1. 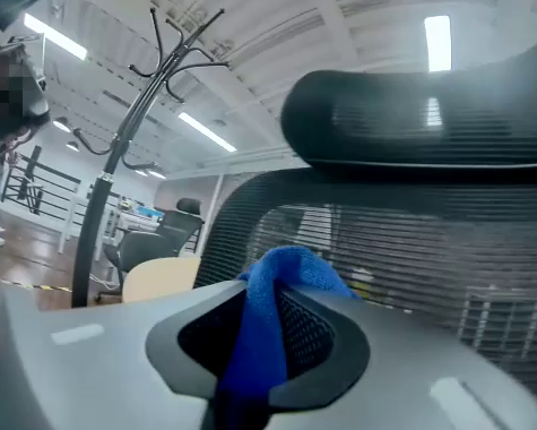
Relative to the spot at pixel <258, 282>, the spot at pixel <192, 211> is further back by 1.7 m.
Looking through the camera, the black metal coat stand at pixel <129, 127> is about 0.4 m away.
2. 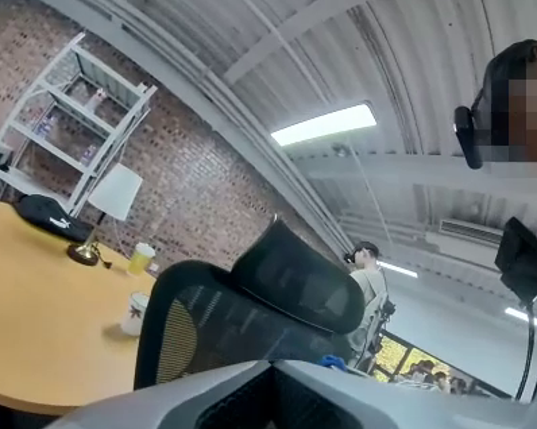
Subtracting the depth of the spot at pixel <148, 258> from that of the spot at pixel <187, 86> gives 1.6 m.
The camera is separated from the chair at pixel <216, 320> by 0.3 m.
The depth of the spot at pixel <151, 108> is 2.2 m.
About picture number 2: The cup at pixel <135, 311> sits 0.4 m from the camera.
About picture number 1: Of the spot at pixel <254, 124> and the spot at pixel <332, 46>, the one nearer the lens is the spot at pixel <332, 46>.
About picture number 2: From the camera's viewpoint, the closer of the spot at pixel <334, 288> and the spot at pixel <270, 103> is the spot at pixel <334, 288>.
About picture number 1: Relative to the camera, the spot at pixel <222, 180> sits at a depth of 4.4 m.
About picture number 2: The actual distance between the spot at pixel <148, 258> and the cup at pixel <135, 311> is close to 0.5 m.
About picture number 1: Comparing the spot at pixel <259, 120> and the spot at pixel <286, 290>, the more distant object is the spot at pixel <259, 120>.
